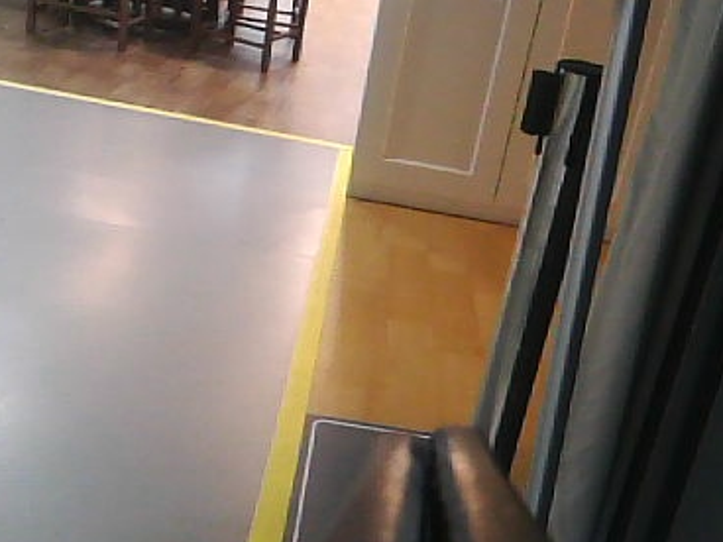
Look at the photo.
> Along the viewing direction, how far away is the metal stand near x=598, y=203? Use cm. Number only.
73.3
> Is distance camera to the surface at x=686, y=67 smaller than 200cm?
Yes.
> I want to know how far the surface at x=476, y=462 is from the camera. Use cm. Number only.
10.5
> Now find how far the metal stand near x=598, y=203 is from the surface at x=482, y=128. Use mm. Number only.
2293
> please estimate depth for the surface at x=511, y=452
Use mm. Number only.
1139
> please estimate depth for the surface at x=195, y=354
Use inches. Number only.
81.2
